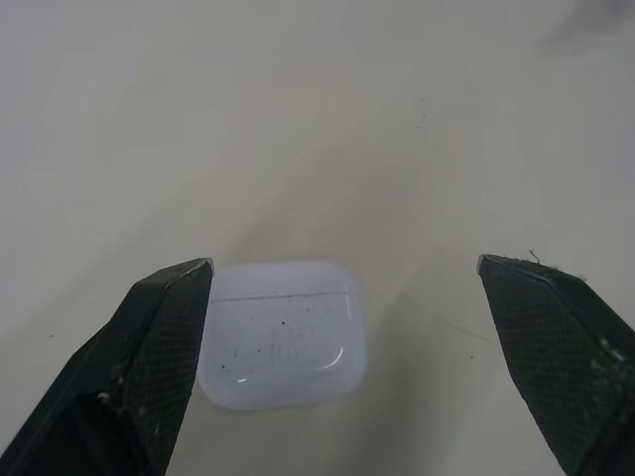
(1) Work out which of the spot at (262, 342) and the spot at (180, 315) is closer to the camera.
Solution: the spot at (180, 315)
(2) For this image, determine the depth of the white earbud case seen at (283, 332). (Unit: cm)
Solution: 12.1 cm
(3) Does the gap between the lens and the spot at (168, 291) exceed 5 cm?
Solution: yes
